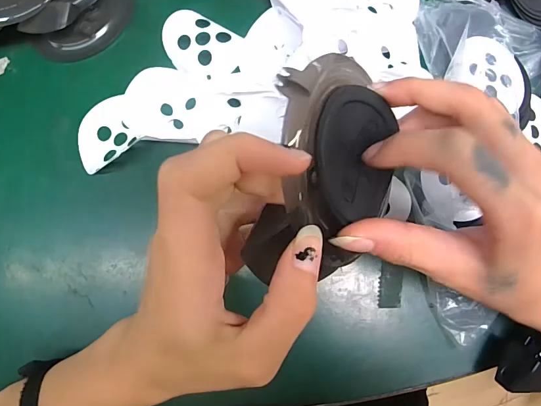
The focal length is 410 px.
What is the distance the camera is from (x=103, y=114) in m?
0.250

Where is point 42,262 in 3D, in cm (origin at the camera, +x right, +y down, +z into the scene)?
(-15.4, 4.2, 24.3)

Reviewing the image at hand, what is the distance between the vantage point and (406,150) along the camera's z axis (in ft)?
0.480

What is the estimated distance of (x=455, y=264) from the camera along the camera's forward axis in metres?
0.161

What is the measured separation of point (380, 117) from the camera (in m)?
0.177

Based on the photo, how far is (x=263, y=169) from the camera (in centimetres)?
11.9

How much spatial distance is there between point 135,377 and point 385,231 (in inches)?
4.86

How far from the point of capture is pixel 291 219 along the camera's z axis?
0.482 ft

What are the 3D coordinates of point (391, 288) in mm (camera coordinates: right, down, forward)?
(82, 56, 258)

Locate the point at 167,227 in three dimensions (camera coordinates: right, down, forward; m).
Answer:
(-0.032, 0.008, 0.123)

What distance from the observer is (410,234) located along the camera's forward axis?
157mm

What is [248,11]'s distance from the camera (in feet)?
0.891

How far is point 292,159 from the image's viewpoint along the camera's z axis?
121mm
